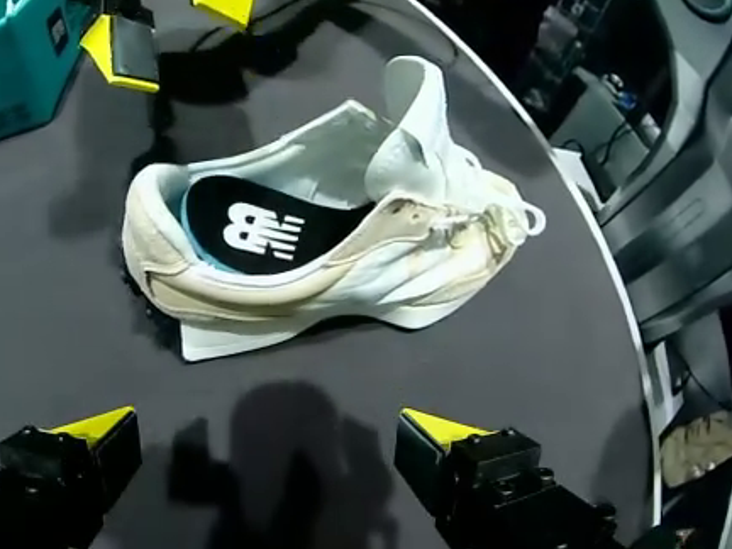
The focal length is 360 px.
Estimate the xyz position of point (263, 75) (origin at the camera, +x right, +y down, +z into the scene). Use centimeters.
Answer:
(-10.3, -22.5, 34.6)

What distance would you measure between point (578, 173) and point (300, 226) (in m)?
1.000

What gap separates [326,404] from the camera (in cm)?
21.6

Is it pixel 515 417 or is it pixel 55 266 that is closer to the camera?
pixel 55 266

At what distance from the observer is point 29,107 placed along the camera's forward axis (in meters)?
0.211

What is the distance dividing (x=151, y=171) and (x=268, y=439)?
164 millimetres

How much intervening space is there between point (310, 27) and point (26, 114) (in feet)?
1.294

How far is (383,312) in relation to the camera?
9.20 inches

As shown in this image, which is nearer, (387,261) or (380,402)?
(387,261)

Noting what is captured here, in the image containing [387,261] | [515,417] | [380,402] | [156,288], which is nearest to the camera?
[156,288]

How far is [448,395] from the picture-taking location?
243 mm

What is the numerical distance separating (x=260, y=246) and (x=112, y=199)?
0.546ft

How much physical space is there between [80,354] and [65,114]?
27.6cm

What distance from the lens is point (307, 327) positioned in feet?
0.716

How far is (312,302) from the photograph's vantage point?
17.0cm

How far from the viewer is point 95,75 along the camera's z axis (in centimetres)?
29.0

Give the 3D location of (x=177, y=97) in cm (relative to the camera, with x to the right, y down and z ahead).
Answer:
(-18.3, -18.7, 29.9)

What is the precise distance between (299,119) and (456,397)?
11.08 inches

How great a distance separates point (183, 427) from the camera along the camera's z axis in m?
0.181

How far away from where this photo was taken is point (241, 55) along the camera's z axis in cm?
35.7

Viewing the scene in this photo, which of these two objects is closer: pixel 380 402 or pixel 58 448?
pixel 58 448

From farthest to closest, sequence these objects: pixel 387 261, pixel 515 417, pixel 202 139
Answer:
1. pixel 202 139
2. pixel 515 417
3. pixel 387 261

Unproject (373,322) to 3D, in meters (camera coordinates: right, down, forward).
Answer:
(0.006, 0.033, 0.250)
